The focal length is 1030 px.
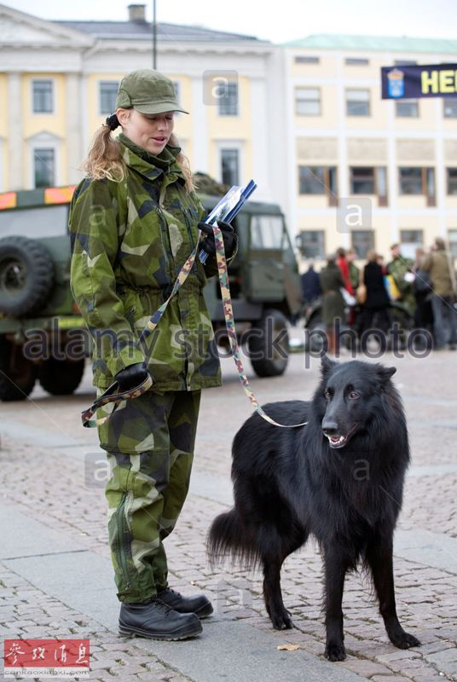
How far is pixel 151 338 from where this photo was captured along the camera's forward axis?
12.6 feet

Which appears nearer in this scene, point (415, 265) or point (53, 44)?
point (415, 265)

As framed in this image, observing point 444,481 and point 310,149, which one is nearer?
point 444,481

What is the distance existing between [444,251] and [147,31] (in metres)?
33.5

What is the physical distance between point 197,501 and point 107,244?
10.7ft

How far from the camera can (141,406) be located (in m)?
3.83

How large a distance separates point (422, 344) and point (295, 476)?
1672cm

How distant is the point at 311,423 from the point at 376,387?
0.29 meters

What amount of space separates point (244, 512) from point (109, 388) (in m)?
0.82

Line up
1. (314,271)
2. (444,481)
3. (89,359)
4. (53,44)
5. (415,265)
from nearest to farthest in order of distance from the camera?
(444,481) → (89,359) → (415,265) → (314,271) → (53,44)

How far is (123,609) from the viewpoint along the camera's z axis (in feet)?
12.8

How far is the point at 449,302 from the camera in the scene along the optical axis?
763 inches

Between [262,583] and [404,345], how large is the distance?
16.1m

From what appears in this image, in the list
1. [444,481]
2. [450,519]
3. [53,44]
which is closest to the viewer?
[450,519]

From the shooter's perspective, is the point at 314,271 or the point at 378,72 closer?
the point at 314,271

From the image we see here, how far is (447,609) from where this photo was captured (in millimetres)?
4117

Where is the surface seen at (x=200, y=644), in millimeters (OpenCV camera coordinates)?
(-102, 1115, 3773)

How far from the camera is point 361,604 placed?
14.1 feet

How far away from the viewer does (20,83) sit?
158 ft

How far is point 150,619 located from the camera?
3.84m

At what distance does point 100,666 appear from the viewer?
3.53 meters

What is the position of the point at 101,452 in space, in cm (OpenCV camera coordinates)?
(-112, 99, 913)

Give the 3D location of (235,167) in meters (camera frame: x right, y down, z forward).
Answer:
(0.36, -8.53, 50.59)
